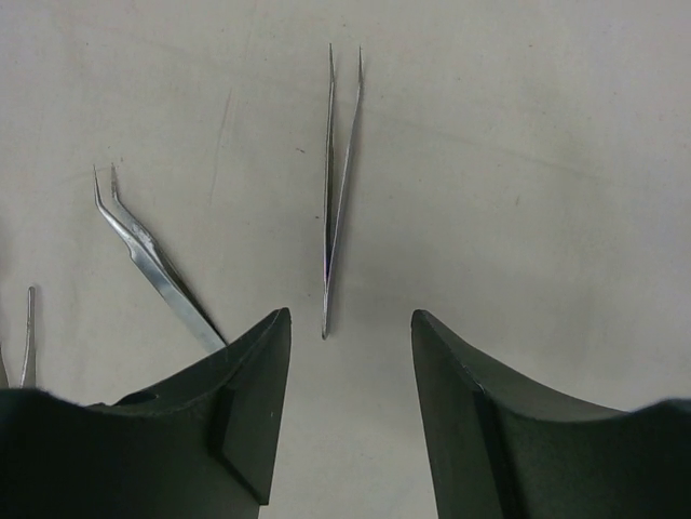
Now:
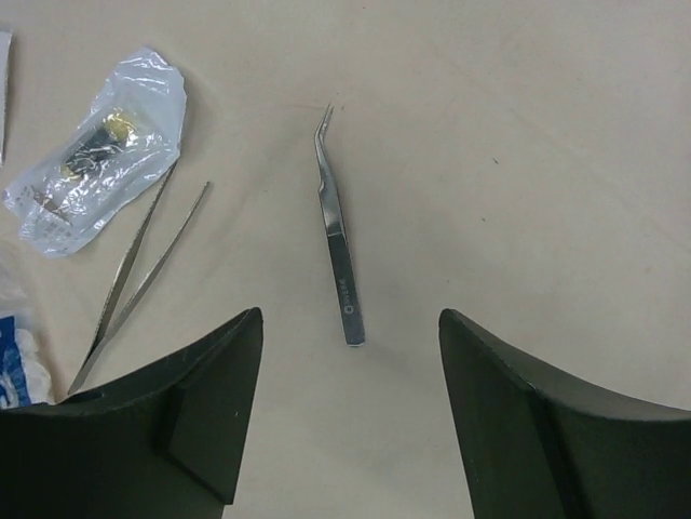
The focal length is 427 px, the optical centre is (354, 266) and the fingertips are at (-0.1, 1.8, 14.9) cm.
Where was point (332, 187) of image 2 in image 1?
[147, 248]
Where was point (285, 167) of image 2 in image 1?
[95, 243]
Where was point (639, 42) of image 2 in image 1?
out of view
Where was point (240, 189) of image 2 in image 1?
[65, 281]
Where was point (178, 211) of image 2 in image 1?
[19, 327]
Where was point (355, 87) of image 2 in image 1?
[123, 131]
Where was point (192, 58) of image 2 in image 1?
out of view
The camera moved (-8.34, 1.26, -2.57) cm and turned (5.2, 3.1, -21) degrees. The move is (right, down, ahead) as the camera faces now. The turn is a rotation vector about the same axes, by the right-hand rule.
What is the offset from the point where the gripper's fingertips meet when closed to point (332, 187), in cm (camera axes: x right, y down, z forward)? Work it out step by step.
Match in image 1: (147, 248)
Lens distortion: small
Without the rotation = (147, 248) rotated by (-5.2, -3.1, 21) degrees = (134, 207)
Shift in x = 134 − 332 = -198 px
Pixels from centre = 134 − 354 = -220 px
Depth = (focal length × move right − pixels from centre × move ahead) / shift = (427 × (-8.34) − (-220) × (-2.57)) / (-198) = (-3561.18 − 565.4) / (-198) = -4126.58 / (-198) = 20.8 cm
Right of the camera = (x − centre x) × depth / focal length = (332 − 354) × 20.8 / 427 = -1.1 cm
Down from the camera = (y − centre y) × depth / focal length = (187 − 266) × 20.8 / 427 = -3.8 cm
From the fingertips = (right, down, depth) − fingertips = (-1.1, -3.8, 20.8) − (-0.1, 1.8, 14.9) = (-1.0, -5.6, 5.9) cm
Would the fingertips close on that exact spot? no
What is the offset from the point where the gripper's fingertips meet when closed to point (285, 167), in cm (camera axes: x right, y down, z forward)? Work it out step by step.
Match in image 1: (95, 243)
Lens distortion: small
Without the rotation = (95, 243) rotated by (-5.2, -3.1, 21) degrees = (85, 183)
Shift in x = 85 − 285 = -200 px
Pixels from centre = 85 − 354 = -269 px
Depth = (focal length × move right − pixels from centre × move ahead) / shift = (427 × (-8.34) − (-269) × (-2.57)) / (-200) = (-3561.18 − 691.33) / (-200) = -4252.51 / (-200) = 21.3 cm
Right of the camera = (x − centre x) × depth / focal length = (285 − 354) × 21.3 / 427 = -3.4 cm
Down from the camera = (y − centre y) × depth / focal length = (167 − 266) × 21.3 / 427 = -4.9 cm
From the fingertips = (right, down, depth) − fingertips = (-3.4, -4.9, 21.3) − (-0.1, 1.8, 14.9) = (-3.3, -6.7, 6.4) cm
Would the fingertips close on that exact spot? no
